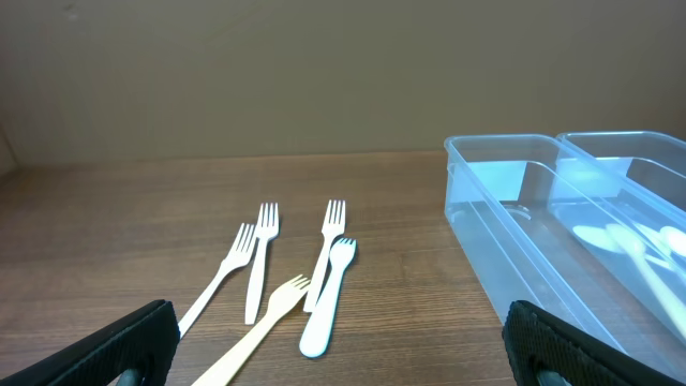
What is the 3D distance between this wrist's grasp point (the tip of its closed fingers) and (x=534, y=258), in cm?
18.6

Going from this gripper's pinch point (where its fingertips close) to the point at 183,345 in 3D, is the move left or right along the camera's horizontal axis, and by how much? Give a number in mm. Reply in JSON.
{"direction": "left", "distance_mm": 133}

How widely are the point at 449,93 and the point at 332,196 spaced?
0.891 ft

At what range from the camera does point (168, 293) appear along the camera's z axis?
1.112 ft

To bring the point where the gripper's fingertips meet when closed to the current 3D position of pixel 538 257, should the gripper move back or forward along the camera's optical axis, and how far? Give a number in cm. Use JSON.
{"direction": "forward", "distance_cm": 13.0}

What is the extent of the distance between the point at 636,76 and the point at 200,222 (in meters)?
0.723

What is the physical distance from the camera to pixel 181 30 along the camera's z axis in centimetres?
51.2

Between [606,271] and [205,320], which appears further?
[606,271]

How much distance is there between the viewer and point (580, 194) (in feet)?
1.245

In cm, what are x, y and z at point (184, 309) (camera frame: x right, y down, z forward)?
(-14.8, 10.7, 32.1)

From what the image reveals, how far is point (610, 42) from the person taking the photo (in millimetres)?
546

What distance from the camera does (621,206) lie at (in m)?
0.330

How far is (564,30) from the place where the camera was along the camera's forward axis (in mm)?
534

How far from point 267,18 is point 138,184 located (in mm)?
320

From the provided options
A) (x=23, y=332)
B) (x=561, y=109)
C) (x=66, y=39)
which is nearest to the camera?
(x=23, y=332)

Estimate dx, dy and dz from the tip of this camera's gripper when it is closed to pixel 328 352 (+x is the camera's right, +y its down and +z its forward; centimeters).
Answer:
(-1.2, 9.4, 18.4)

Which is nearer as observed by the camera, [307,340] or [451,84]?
[307,340]

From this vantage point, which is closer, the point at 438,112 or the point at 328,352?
the point at 328,352

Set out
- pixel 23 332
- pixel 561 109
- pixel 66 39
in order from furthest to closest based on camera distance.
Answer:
pixel 561 109, pixel 66 39, pixel 23 332

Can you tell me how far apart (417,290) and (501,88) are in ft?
1.342

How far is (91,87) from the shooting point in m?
0.548

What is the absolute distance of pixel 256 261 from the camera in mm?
375

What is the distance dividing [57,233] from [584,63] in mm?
807

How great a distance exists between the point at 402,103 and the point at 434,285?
13.49 inches

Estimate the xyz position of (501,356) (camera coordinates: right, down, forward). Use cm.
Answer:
(12.4, 12.8, 27.2)

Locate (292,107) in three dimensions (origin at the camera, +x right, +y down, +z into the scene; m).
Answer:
(-0.087, -0.144, 0.579)

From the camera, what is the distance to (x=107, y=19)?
19.72 inches
